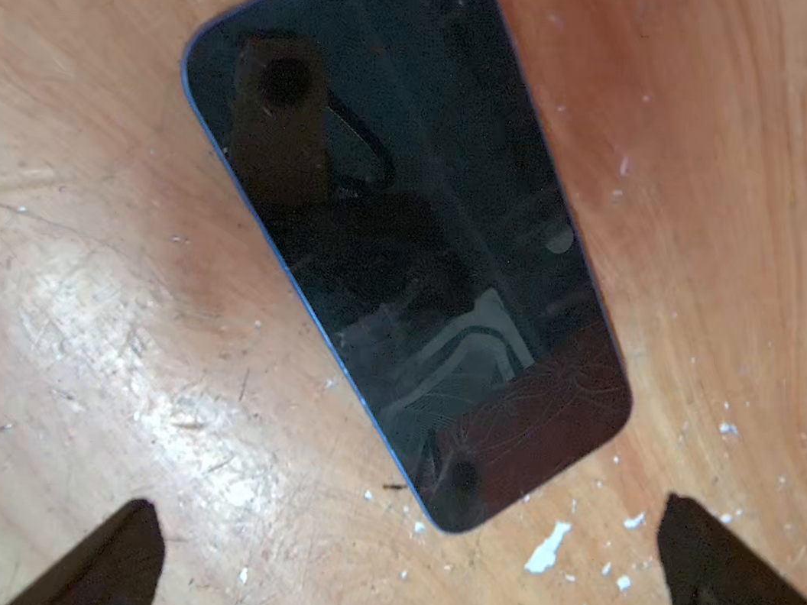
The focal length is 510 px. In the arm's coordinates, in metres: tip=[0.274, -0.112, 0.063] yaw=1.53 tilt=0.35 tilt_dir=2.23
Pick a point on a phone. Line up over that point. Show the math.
Phone: at (357, 90)
Going straight down, the gripper lands at: (360, 398)
Offset right in the picture ≈ 0.001 m
Offset up in the picture ≈ 0.073 m
Picture right, in the arm's axes = (cos(yaw), sin(yaw)) = (cos(1.53), sin(1.53)) = (0.041, 0.999)
Picture up, in the arm's axes = (-sin(yaw), cos(yaw)) = (-0.999, 0.041)
Move = offset right * picture right + offset up * picture up = 0.001 * (0.041, 0.999) + 0.073 * (-0.999, 0.041) = (-0.073, 0.004) m
Target = tip + move = (0.274, -0.112) + (-0.073, 0.004) = (0.201, -0.108) m
Distance to move = sqrt((-0.073)^2 + 0.004^2) = 0.073 m
Lined up before the move (within 0.02 m)? 0.073 >= 0.02, so no
